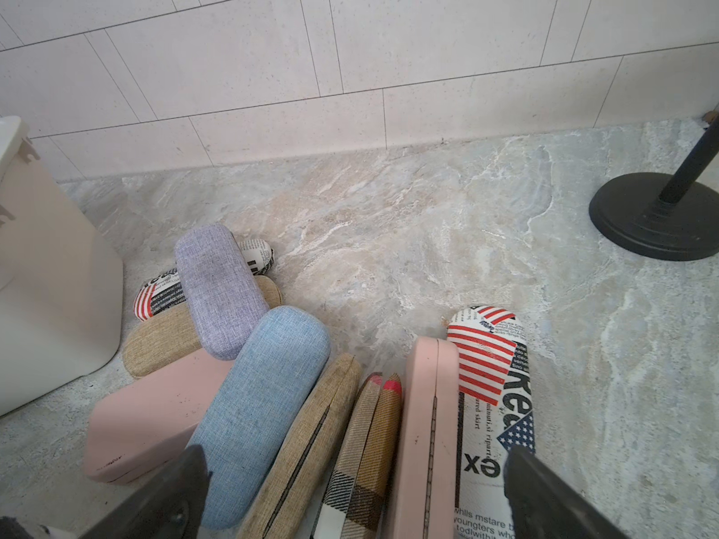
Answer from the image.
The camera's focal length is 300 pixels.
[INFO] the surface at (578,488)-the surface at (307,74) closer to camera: The surface at (578,488).
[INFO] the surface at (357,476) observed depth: 17 centimeters.
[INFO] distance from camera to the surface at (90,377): 32 centimeters.
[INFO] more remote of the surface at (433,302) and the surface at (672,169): The surface at (672,169).
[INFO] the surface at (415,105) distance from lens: 48 centimeters.
